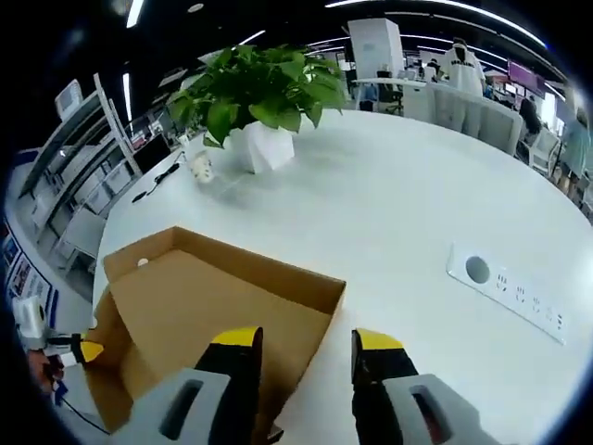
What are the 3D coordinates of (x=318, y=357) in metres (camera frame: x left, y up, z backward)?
(-0.012, -0.116, -0.167)

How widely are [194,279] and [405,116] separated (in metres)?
3.107

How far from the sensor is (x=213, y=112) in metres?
0.233

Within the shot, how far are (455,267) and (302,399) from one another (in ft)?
0.751

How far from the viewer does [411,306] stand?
17.9 cm

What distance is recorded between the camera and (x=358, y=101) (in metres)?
2.991

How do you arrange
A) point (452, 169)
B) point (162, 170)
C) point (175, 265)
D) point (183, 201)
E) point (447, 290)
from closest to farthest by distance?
point (447, 290) → point (175, 265) → point (452, 169) → point (183, 201) → point (162, 170)

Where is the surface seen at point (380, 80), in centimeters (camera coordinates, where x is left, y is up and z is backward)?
(-118.9, 255.1, -219.0)

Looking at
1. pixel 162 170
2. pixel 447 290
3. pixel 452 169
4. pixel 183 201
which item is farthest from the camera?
pixel 162 170

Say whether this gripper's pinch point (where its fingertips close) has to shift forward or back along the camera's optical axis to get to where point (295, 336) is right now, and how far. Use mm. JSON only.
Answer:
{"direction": "forward", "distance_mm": 31}

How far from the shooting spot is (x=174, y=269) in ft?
0.794

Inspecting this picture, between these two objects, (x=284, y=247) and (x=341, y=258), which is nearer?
(x=341, y=258)

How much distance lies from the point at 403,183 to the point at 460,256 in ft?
0.564

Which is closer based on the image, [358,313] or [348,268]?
[358,313]

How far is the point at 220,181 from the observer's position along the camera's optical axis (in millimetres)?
466

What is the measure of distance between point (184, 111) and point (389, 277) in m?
0.483

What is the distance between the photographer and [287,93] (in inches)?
11.47

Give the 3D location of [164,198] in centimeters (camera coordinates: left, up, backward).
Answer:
(46.9, 13.4, -51.4)

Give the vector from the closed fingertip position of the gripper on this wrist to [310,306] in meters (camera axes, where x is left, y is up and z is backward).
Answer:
(0.006, -0.014, -0.066)

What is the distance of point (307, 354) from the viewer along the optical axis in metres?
0.138

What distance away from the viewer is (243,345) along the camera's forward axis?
0.080 m

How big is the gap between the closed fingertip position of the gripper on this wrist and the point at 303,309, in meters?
0.070

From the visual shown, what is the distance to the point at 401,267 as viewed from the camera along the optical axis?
0.212 m

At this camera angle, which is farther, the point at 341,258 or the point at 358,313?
the point at 341,258

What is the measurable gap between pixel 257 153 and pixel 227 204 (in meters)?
0.128

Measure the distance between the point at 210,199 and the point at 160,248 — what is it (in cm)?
17.9

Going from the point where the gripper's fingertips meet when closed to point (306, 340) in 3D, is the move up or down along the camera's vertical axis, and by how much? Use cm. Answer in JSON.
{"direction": "down", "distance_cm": 3.3}
